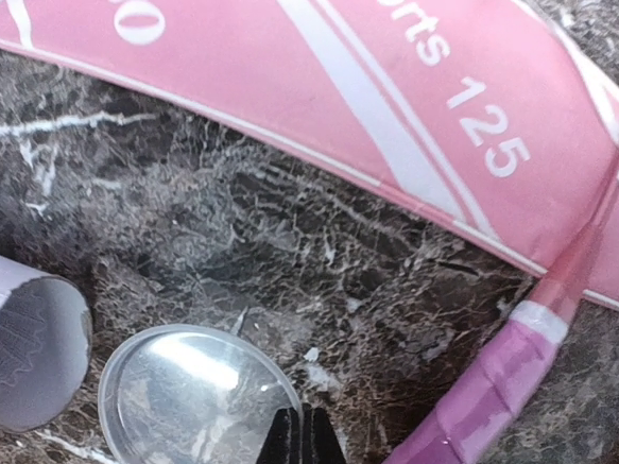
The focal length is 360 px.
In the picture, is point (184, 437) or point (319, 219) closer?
point (184, 437)

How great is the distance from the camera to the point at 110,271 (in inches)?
5.68

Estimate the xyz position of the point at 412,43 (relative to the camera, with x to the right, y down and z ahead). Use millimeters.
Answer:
(43, -79, 134)

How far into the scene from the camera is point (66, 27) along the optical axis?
156 mm

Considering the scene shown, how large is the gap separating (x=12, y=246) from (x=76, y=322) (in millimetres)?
64

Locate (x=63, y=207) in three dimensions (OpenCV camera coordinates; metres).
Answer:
(-0.121, -0.013, 0.151)

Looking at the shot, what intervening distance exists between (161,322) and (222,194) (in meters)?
0.059

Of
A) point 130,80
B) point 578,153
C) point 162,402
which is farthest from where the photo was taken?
point 130,80

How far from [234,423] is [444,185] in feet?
0.355

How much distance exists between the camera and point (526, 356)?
0.103m

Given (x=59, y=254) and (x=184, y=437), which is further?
(x=59, y=254)

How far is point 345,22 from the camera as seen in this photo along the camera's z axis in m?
0.137

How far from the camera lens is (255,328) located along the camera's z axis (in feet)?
0.447

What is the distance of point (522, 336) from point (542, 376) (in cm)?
1.7

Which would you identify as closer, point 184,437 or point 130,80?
point 184,437

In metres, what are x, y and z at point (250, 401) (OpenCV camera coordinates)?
(-0.017, 0.050, 0.098)

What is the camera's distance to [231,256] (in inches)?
5.52

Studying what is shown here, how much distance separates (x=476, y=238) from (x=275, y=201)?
78 mm

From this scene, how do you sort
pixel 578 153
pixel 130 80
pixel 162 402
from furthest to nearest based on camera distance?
pixel 130 80
pixel 578 153
pixel 162 402

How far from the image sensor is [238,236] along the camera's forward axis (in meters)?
0.141

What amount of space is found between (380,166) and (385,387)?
0.083 meters

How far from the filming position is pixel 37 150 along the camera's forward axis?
15.7 cm

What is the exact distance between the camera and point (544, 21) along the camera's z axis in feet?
0.419
